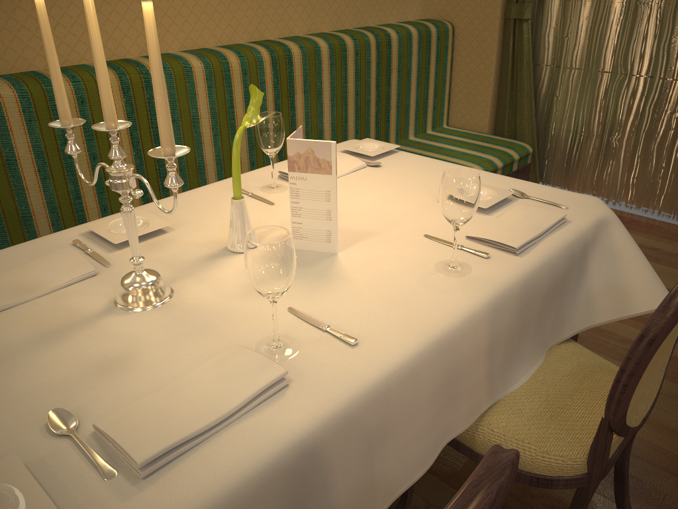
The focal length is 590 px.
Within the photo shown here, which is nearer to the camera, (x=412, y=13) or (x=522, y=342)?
(x=522, y=342)

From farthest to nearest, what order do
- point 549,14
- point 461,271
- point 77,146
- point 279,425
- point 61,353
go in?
point 549,14 > point 461,271 > point 77,146 > point 61,353 > point 279,425

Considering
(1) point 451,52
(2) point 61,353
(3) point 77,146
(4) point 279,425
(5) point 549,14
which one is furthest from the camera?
(1) point 451,52

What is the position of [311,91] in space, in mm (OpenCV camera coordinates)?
(-139, -828, 2980)

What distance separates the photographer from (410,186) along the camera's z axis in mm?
1807

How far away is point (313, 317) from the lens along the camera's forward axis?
1.16m

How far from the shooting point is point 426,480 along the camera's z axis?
174cm

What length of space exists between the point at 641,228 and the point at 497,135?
1.07 meters

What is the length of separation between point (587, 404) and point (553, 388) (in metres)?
0.08

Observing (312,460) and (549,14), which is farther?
(549,14)

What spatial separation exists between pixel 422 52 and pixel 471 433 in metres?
2.78

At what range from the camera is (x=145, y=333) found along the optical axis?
1.12 meters

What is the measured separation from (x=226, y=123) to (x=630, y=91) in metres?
2.29

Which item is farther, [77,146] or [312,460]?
[77,146]

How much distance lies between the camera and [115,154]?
1086 mm

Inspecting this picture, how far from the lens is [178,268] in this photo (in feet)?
4.42

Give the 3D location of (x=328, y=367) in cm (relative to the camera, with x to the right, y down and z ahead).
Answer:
(-2, 20, 102)

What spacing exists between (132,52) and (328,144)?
153 cm

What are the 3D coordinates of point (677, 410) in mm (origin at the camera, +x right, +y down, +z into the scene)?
(1149, 530, 1996)

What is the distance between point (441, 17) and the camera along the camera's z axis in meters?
3.79

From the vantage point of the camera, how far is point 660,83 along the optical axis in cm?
321

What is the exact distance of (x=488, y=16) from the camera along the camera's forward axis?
11.7ft

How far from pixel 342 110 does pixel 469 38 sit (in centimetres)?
112
